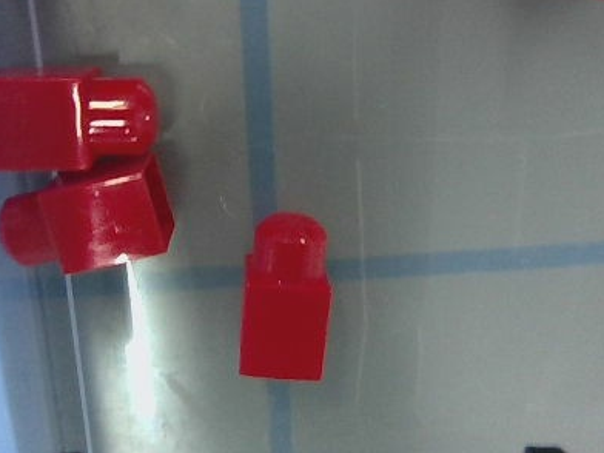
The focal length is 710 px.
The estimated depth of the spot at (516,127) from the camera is 27.4 cm.
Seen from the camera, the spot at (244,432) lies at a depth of 30.7 cm.
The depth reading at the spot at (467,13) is 25.8 cm.
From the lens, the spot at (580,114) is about 27.5 cm away.
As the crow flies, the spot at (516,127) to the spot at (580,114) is 2.4 cm.
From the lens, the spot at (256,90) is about 26.0 cm away.
